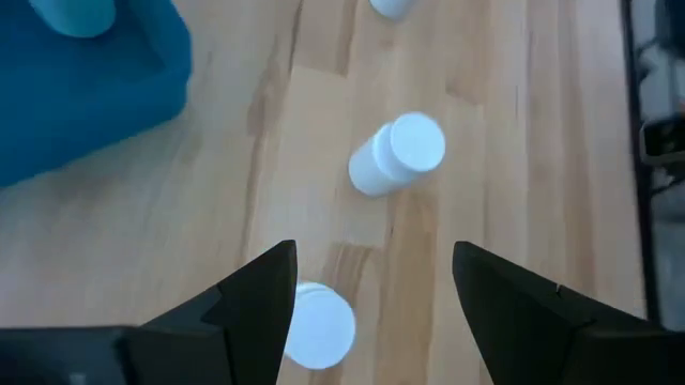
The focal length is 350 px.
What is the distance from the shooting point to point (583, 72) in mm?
360

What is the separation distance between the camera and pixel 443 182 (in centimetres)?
28.1

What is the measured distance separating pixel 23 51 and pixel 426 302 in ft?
1.004

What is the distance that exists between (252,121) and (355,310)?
0.150m

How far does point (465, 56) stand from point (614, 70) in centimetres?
19.9

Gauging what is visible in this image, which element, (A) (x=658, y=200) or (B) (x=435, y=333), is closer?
(B) (x=435, y=333)

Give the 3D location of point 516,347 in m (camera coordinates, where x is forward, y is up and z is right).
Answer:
(0.074, -0.033, 0.037)

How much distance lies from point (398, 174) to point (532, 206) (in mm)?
171

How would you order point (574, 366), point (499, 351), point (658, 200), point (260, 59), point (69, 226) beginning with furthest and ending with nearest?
point (658, 200) > point (260, 59) > point (69, 226) > point (499, 351) > point (574, 366)

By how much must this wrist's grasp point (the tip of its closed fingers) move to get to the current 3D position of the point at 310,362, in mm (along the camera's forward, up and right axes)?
(49, -57, -26)

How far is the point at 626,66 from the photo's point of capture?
38.3 centimetres

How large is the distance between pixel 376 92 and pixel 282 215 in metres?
0.124

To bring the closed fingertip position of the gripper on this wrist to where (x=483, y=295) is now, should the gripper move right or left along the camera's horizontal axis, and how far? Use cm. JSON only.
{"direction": "right", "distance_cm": 2.4}

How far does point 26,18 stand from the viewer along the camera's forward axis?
0.207m

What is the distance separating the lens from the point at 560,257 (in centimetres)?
30.7

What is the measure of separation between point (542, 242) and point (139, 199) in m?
0.315

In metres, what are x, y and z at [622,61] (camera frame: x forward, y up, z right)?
(0.383, 0.150, 0.310)

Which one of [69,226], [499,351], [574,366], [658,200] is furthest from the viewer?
[658,200]

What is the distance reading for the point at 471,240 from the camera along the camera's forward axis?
0.280m

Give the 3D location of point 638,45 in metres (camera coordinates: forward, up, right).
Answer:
(0.395, 0.173, 0.338)

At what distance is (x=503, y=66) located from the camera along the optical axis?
32.5 centimetres

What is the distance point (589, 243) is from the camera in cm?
32.1

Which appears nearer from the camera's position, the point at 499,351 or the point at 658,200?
the point at 499,351

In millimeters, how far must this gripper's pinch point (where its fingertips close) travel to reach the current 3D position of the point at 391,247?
151

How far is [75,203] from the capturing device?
199mm

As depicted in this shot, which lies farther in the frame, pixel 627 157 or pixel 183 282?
pixel 627 157

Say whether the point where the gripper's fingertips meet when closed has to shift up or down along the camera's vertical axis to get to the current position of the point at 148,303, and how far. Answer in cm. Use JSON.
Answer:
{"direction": "down", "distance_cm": 4.4}
